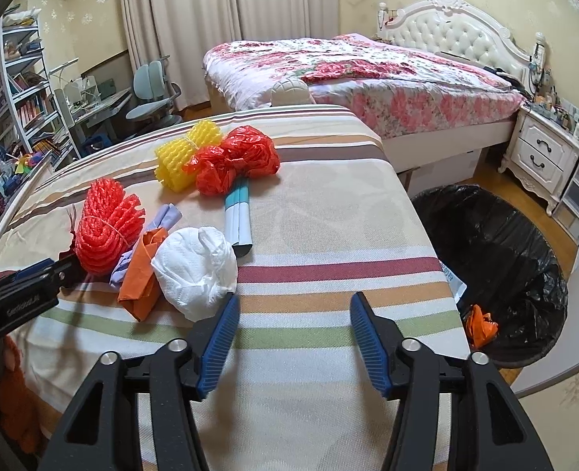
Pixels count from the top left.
Which is nearer to us in this shot, the white tissue wad @ (195,270) or the orange scrap @ (482,326)?
The white tissue wad is the nearer one.
Hey, which is nearer the camera, the floral-covered bed @ (374,79) or the black-lined bin @ (506,255)?
The black-lined bin, it seems.
quick q: pixel (93,160) farther from cam than pixel (224,343)? True or false?
True.
